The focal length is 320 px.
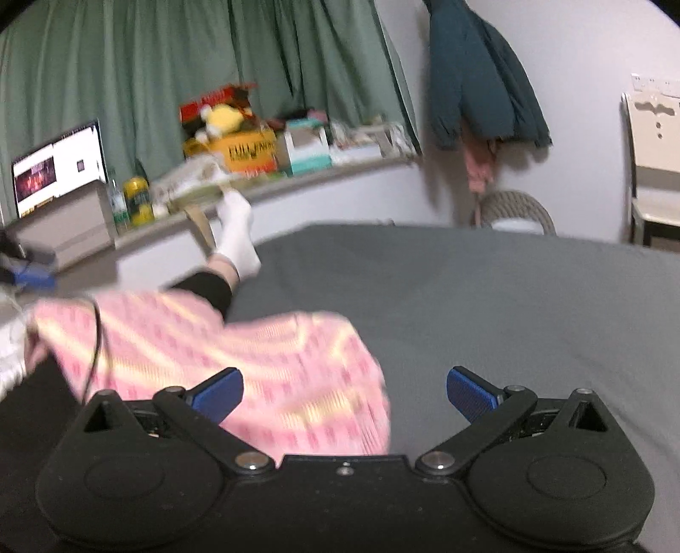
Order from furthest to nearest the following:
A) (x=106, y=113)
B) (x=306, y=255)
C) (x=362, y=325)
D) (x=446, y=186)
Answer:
(x=446, y=186), (x=106, y=113), (x=306, y=255), (x=362, y=325)

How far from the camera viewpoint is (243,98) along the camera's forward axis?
1176 millimetres

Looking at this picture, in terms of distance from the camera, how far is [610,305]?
0.310 meters

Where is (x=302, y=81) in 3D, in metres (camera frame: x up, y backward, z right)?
(1.258, -1.538, -0.262)

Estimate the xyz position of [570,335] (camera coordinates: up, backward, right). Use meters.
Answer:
(-0.047, -0.286, 0.252)

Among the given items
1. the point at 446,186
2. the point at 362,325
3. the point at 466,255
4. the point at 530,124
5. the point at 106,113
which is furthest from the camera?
the point at 446,186

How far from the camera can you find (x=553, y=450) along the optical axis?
0.053m

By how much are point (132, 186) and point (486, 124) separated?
4.227ft

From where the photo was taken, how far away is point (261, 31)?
4.337 feet

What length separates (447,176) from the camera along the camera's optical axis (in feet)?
5.491

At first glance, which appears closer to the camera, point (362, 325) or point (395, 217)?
point (362, 325)

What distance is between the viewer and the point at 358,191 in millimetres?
1177

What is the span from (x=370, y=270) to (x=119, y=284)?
61.4cm

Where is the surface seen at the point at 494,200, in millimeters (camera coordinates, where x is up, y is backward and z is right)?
(536, -1594, 841)

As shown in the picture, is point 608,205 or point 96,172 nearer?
point 96,172

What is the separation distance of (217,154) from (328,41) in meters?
0.883

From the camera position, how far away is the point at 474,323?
0.363m

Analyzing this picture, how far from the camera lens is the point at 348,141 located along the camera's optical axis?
1313 mm

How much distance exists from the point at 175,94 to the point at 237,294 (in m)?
1.283

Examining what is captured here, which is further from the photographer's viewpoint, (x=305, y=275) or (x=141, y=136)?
(x=141, y=136)

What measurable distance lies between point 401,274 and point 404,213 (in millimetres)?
971

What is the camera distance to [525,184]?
1460 mm

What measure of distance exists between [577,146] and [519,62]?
1.705 ft
